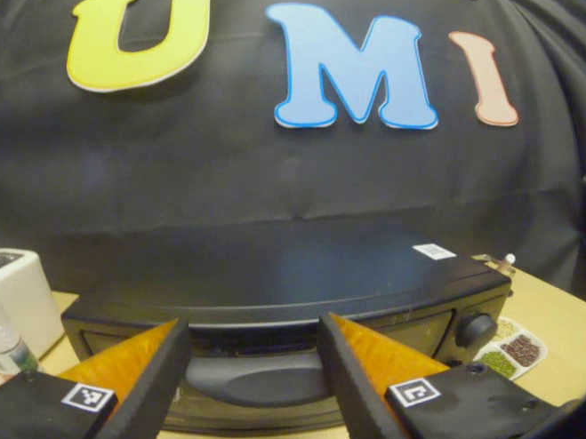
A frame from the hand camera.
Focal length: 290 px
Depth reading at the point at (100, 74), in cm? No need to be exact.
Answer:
37 centimetres
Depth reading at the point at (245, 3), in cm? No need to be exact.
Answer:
42 centimetres
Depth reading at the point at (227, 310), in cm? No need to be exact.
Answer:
16 centimetres
